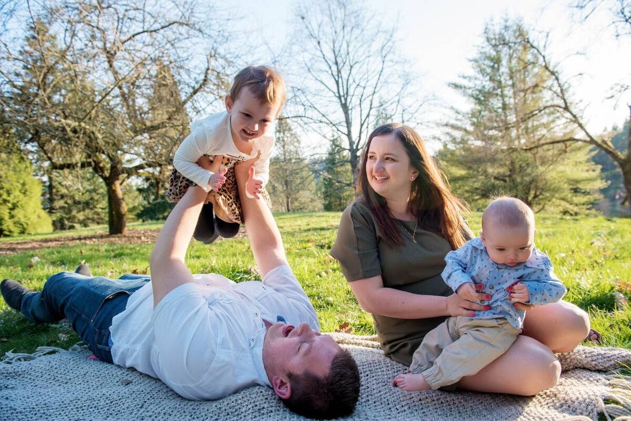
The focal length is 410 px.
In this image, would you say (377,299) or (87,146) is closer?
(377,299)

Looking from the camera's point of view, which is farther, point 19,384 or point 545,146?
point 545,146

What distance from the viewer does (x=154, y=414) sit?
6.86 ft

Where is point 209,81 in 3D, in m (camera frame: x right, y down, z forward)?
(-2.73, -3.33, 10.49)

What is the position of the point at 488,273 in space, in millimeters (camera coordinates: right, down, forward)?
(929, 338, 2186)

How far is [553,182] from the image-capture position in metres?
25.9

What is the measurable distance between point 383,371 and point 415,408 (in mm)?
366

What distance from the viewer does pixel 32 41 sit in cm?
818

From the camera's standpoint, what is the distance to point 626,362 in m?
2.56

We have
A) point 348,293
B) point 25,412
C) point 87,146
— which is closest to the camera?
point 25,412

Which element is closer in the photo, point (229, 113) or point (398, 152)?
point (398, 152)

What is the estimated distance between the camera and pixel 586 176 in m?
27.3

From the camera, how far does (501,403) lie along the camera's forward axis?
7.41 feet

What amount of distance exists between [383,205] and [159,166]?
31.7 feet

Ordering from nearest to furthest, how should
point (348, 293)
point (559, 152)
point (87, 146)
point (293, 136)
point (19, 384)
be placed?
point (19, 384), point (348, 293), point (87, 146), point (293, 136), point (559, 152)

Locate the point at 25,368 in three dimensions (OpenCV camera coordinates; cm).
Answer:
(-199, 108, 280)

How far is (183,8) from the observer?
9.76 meters

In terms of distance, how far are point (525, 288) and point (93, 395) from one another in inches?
95.3

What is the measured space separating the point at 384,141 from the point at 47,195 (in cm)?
2927

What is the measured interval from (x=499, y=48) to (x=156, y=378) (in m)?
29.4

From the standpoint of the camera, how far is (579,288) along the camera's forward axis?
4.20 meters

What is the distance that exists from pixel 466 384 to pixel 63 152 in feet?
36.6

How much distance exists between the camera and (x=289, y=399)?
207 centimetres
